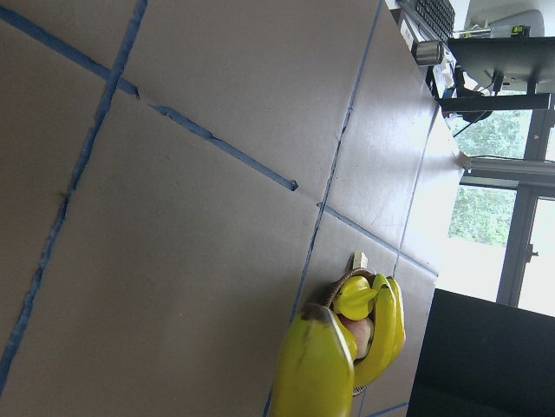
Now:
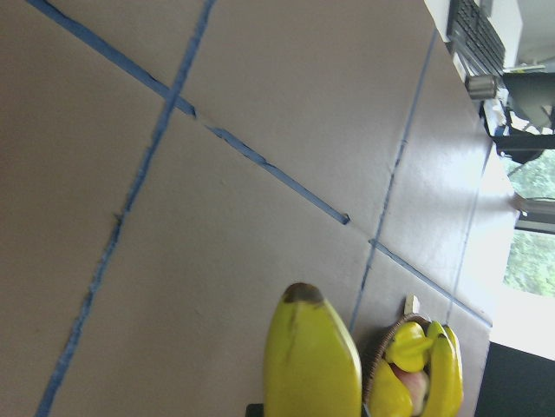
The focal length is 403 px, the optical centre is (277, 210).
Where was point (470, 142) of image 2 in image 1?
[416, 107]
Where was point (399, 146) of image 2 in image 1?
[345, 114]
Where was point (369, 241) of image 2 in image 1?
[317, 204]
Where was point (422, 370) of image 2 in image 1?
[367, 317]
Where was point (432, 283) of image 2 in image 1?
[379, 240]
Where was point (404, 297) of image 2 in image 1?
[352, 254]
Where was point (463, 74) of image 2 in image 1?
[410, 40]
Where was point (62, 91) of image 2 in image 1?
[2, 79]
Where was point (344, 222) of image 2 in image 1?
[293, 189]
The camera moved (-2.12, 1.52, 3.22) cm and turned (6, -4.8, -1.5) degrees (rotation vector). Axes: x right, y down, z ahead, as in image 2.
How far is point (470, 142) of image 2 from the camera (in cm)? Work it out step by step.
In image 1: (416, 107)
Lens distortion: small
Corrected for the turn = (416, 107) rotated by (-6, 4.8, 1.5) degrees = (454, 152)
Disparity in x = 454 − 470 = -16 px
Pixels from centre = 454 − 277 = 177 px
Depth = (focal length × move right − pixels from centre × move ahead) ÷ disparity = (403 × (-2.12) − 177 × 3.22) ÷ (-16) = (-854.36 − 569.94) ÷ (-16) = -1424.3 ÷ (-16) = 89.0 cm
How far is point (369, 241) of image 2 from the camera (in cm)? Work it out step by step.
In image 1: (317, 204)
Lens distortion: small
Corrected for the turn = (317, 204) rotated by (-6, 4.8, 1.5) degrees = (351, 248)
Disparity in x = 351 − 369 = -18 px
Pixels from centre = 351 − 277 = 74 px
Depth = (focal length × move right − pixels from centre × move ahead) ÷ disparity = (403 × (-2.12) − 74 × 3.22) ÷ (-18) = (-854.36 − 238.28) ÷ (-18) = -1092.64 ÷ (-18) = 60.7 cm
